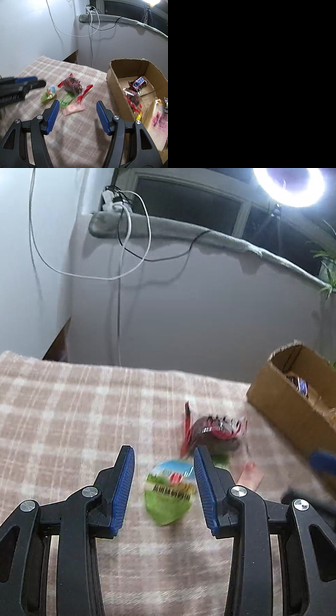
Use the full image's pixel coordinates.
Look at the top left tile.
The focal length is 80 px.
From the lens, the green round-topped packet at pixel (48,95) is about 17.3 cm away.
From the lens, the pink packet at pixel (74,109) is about 16.3 cm away.
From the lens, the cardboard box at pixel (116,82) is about 13.5 cm away.
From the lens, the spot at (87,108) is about 17.0 cm away.
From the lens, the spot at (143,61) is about 19.3 cm away.
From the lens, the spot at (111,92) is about 19.5 cm away.
